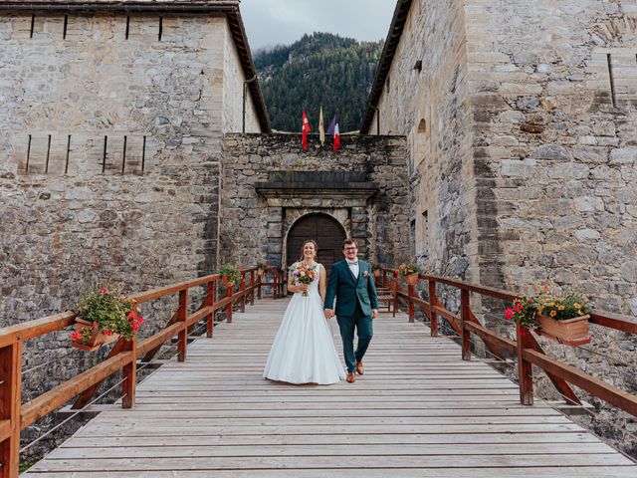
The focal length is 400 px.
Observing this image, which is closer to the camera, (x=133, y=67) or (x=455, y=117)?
(x=455, y=117)

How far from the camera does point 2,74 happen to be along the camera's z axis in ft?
30.6

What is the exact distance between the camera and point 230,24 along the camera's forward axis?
985cm

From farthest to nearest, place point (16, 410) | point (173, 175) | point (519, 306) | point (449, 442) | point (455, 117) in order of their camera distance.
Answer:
point (173, 175) → point (455, 117) → point (519, 306) → point (449, 442) → point (16, 410)

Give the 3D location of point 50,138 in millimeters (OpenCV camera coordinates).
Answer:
(-6163, -2298, 9227)

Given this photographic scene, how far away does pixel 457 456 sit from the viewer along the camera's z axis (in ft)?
7.95

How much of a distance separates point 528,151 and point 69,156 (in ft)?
30.9

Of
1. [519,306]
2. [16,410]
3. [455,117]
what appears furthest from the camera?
[455,117]

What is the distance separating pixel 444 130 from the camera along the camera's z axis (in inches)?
290

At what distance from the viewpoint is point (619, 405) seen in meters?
2.29

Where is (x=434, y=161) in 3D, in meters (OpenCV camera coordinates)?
(2.31, -1.54, 8.01)

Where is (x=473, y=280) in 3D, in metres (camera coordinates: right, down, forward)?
(2.27, 0.61, 5.89)

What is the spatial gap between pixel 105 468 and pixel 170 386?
145 centimetres

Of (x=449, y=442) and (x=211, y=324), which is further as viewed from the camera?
(x=211, y=324)

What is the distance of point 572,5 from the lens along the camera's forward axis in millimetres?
6375

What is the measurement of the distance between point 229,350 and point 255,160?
238 inches

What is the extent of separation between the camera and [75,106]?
30.5 ft

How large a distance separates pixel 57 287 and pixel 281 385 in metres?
7.37

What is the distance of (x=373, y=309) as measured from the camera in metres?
4.00

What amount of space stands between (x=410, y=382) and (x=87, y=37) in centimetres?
1045

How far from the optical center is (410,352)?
16.4ft

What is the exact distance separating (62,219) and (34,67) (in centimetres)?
368

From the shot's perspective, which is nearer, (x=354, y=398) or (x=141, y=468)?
(x=141, y=468)
